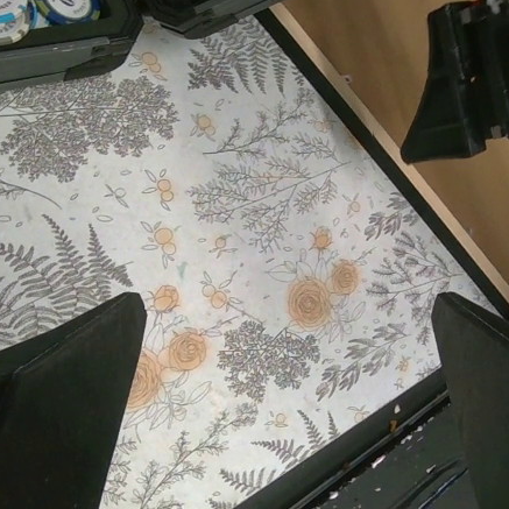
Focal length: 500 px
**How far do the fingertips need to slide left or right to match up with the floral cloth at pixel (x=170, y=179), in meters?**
That's 0.090 meters left.

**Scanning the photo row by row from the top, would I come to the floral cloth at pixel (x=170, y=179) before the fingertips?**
Yes.

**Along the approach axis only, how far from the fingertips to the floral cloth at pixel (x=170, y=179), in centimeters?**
18.2 centimeters or so.

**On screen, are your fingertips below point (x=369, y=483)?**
No.

